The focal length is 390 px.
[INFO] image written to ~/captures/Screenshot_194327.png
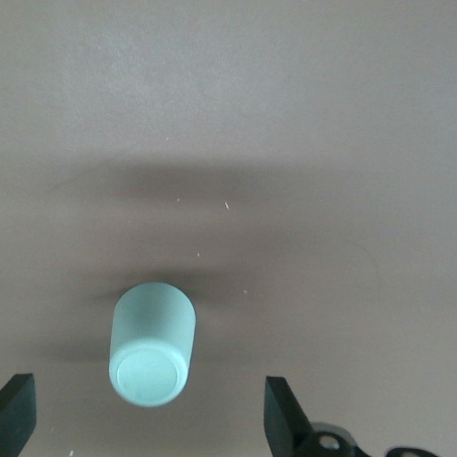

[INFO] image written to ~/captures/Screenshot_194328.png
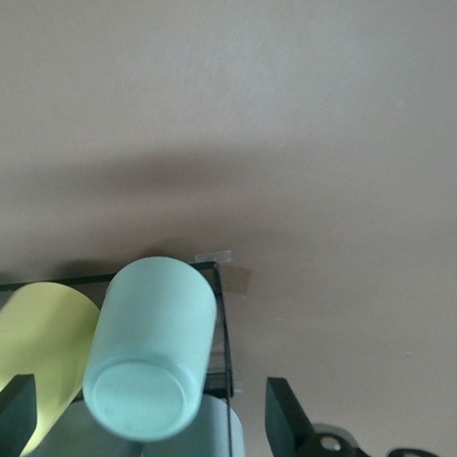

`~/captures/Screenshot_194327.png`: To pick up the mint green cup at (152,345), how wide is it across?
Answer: 2.5 in
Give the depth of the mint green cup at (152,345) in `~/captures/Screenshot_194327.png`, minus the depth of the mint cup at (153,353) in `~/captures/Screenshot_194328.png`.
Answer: 3.2 in
